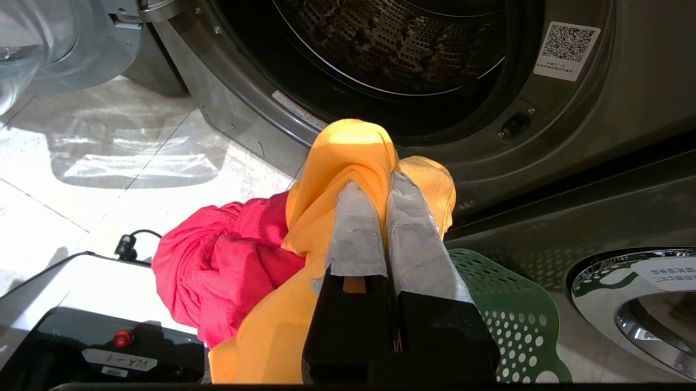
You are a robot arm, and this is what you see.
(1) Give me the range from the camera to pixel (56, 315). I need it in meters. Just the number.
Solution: 0.584
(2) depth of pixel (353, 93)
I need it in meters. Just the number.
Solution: 0.620
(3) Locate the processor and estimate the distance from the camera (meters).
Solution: Not in view.
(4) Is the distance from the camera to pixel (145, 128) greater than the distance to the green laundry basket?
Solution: Yes.
